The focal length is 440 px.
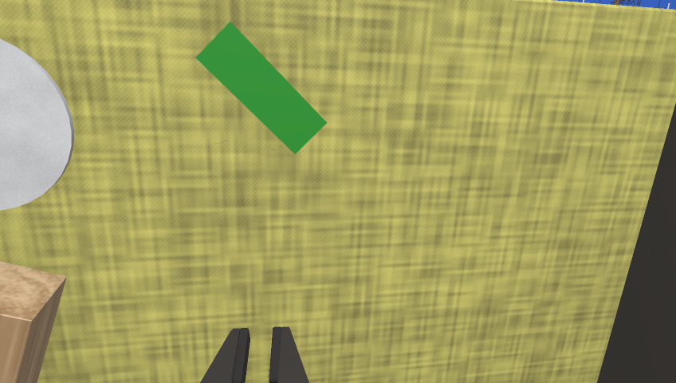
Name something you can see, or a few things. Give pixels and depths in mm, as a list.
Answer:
- block [261, 88]: 241 mm

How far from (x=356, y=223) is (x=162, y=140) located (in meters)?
0.13

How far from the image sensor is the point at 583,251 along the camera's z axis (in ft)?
1.12

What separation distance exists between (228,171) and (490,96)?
175 millimetres

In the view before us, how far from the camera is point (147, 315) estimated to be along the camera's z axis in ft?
0.95

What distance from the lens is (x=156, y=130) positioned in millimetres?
253

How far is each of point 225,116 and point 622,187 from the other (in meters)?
0.29

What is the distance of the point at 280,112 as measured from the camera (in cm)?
24.7

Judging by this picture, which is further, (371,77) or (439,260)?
(439,260)

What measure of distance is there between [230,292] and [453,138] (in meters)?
0.18

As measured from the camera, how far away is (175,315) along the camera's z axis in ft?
0.96

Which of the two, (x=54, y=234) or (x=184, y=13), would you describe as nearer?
(x=184, y=13)

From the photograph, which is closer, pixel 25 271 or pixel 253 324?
pixel 25 271

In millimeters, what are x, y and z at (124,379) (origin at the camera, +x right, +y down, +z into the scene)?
(-147, 129, 300)

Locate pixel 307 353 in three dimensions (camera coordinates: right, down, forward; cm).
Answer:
(-2.3, 11.9, 32.2)

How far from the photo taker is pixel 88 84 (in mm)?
239

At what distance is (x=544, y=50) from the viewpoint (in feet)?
0.93

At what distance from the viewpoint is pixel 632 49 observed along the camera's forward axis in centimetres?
29.4
